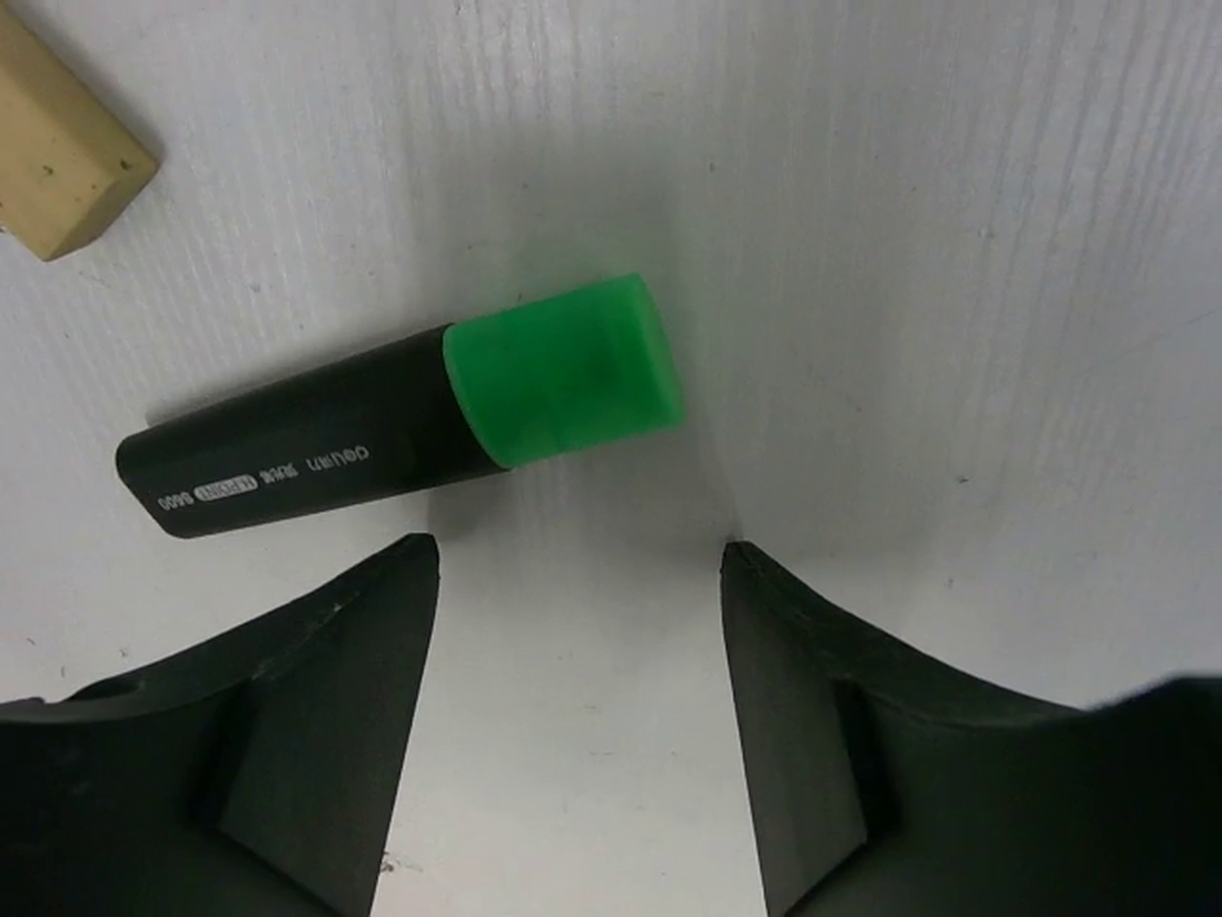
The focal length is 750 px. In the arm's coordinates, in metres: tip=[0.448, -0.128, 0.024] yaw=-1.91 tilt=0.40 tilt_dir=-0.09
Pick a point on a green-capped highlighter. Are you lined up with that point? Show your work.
Green-capped highlighter: pixel (562, 373)
Going straight down, the gripper lands at: (576, 551)
Gap right in the image ≈ 0.001 m
Gap up in the image ≈ 0.045 m
Image right, in the arm's axes = (cos(yaw), sin(yaw)) = (cos(-1.91), sin(-1.91)) = (-0.333, -0.943)
Image up, in the arm's axes = (-sin(yaw), cos(yaw)) = (0.943, -0.333)
Move = gap right * image right + gap up * image up = 0.001 * (-0.333, -0.943) + 0.045 * (0.943, -0.333) = (0.042, -0.016) m
Target = tip + move = (0.448, -0.128) + (0.042, -0.016) = (0.490, -0.144) m
Length of the move = sqrt(0.042^2 + (-0.016)^2) = 0.045 m
Lined up (within 0.02 m)? 0.045 >= 0.02, so no
